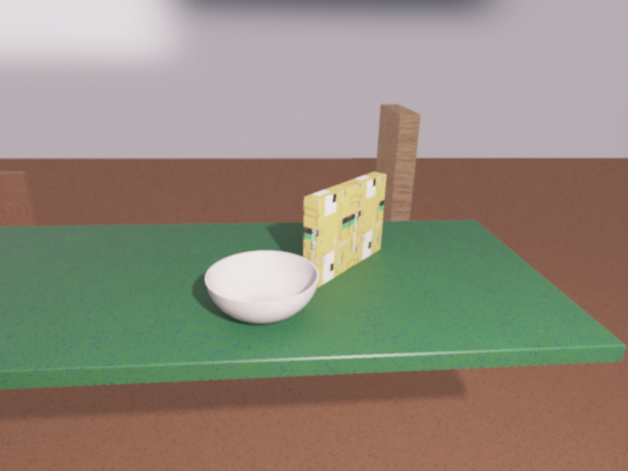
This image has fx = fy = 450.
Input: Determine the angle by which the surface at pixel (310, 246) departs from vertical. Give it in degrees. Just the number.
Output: 0
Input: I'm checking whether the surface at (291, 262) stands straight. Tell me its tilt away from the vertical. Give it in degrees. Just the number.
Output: 16
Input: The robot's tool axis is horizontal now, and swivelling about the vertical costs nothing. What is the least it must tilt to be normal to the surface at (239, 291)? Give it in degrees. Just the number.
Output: 53
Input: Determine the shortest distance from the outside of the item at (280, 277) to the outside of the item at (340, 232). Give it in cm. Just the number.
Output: 1.8
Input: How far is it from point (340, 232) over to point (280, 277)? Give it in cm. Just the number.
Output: 13.1
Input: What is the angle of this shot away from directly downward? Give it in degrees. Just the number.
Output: 68
